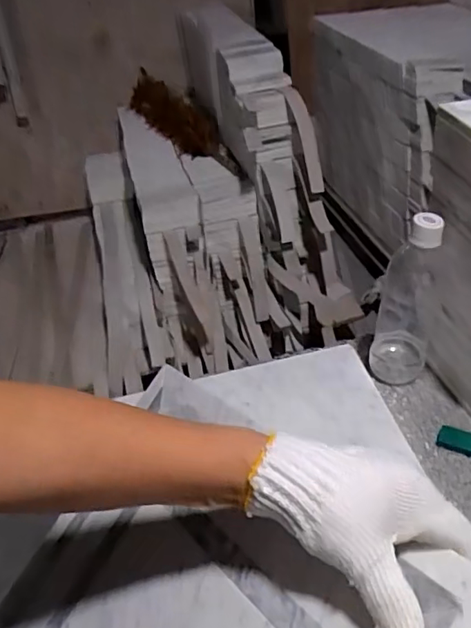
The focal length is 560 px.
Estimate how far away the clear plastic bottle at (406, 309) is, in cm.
60.5
